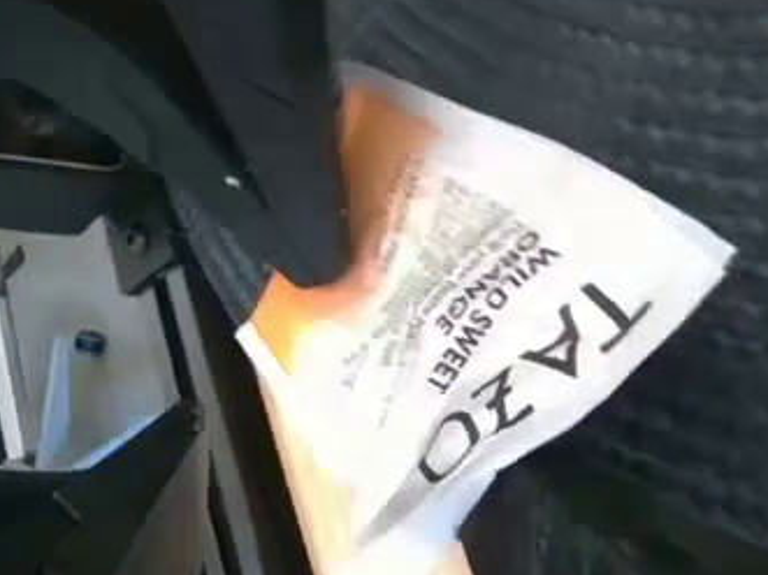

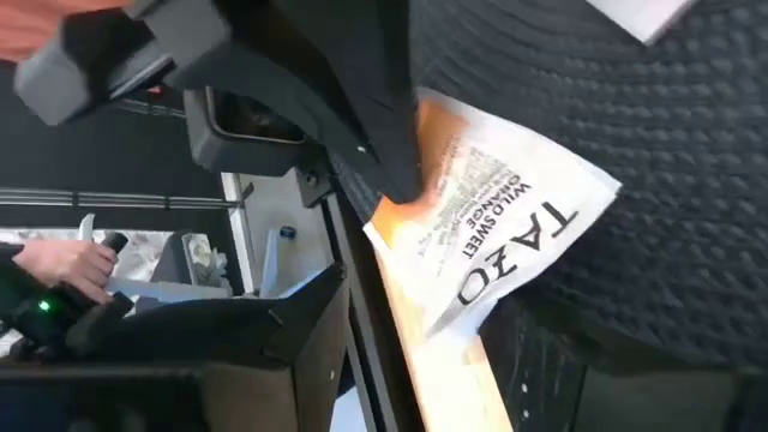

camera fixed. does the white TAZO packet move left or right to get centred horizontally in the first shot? Left
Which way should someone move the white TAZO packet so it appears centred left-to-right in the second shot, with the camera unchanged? Left
